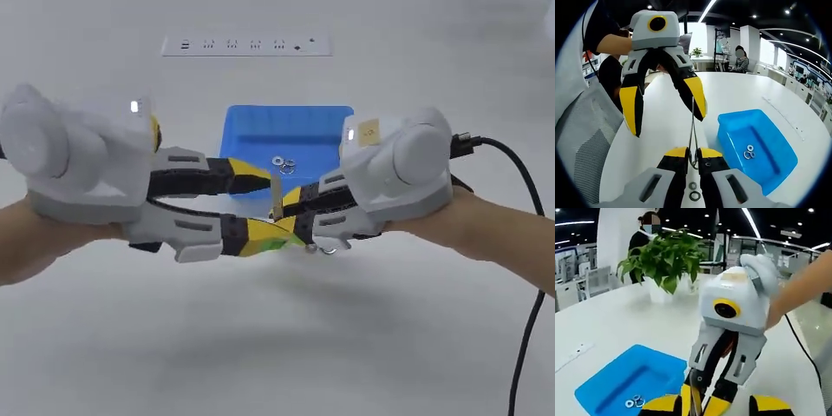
<question>Give the 3D distance separating the spot at (618, 384) and the potted plant located at (660, 261).
A: 0.473 m
B: 0.159 m
C: 0.229 m
D: 0.329 m</question>
<answer>A</answer>
<question>What's farther from the viewpoint: the spot at (800, 349) or the potted plant located at (660, 261)?
A: the potted plant located at (660, 261)
B: the spot at (800, 349)</question>
<answer>A</answer>
<question>From the camera, how far is the spot at (811, 413)?
A: 0.105 m
B: 0.156 m</question>
<answer>B</answer>
